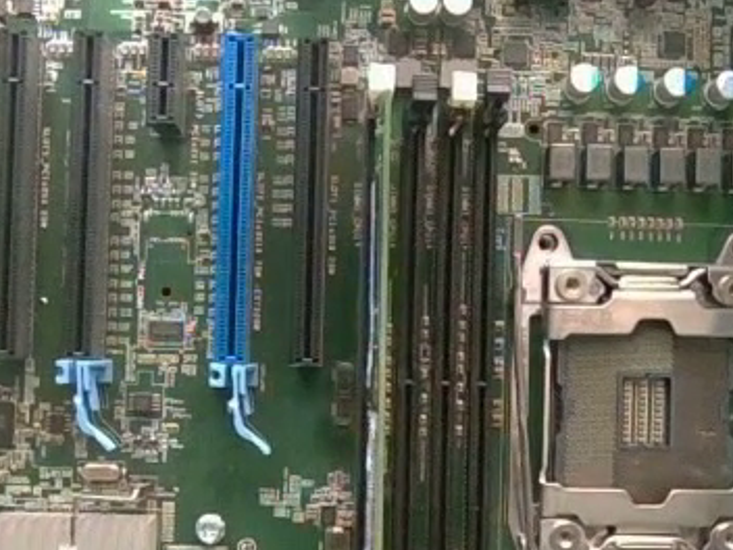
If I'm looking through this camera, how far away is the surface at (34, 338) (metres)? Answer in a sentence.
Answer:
The distance from the camera to the surface at (34, 338) is 0.228 m.
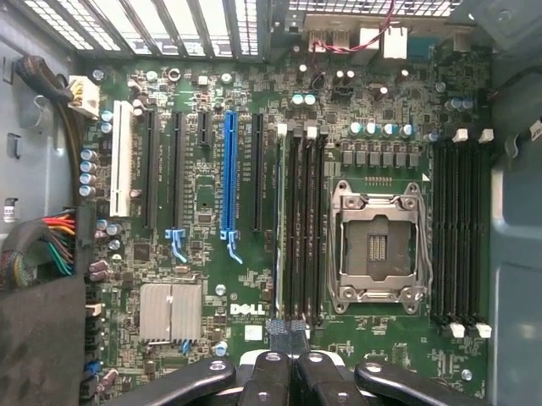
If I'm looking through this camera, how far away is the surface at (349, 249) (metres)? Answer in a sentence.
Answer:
The distance from the camera to the surface at (349, 249) is 0.260 m.
